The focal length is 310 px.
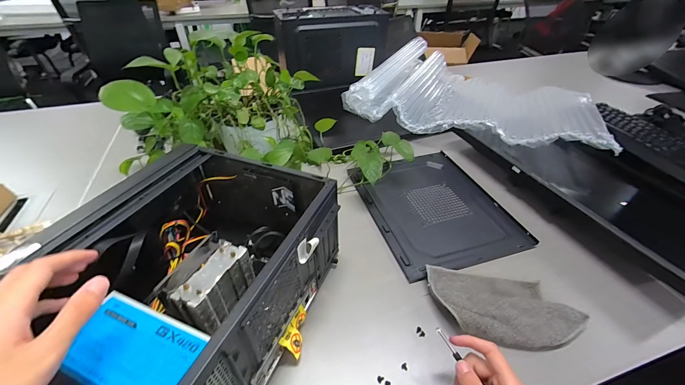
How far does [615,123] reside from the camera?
82.0 cm

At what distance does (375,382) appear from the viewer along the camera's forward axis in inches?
15.71

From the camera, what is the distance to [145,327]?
288mm

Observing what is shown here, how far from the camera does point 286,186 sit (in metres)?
0.495

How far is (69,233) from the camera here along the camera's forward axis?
1.217ft

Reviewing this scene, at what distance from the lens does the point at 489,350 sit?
0.354m

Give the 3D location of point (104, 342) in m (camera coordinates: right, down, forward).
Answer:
(-0.215, 0.136, 0.276)

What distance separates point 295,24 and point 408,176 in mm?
575

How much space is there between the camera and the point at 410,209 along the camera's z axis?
2.188 feet

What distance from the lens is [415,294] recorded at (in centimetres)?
50.0

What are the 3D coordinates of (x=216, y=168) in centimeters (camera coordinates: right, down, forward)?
(-21.4, -4.0, 51.9)

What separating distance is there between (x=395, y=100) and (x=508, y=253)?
0.496 metres

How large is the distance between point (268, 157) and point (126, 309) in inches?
13.00

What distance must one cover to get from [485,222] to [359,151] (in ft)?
1.023

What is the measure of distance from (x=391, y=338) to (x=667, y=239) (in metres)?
0.829

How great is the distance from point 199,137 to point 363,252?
399mm

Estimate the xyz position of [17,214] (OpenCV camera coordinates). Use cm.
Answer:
(-69.6, 4.7, 65.5)

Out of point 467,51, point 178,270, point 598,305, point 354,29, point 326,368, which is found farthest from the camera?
point 467,51

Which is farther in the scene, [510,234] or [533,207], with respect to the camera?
[533,207]

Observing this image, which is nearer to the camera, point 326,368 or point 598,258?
point 326,368

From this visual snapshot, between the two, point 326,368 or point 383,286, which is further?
point 383,286

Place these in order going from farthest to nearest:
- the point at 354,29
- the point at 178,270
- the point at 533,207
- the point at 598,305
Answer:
1. the point at 354,29
2. the point at 533,207
3. the point at 598,305
4. the point at 178,270

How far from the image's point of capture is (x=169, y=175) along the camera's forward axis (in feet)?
1.571
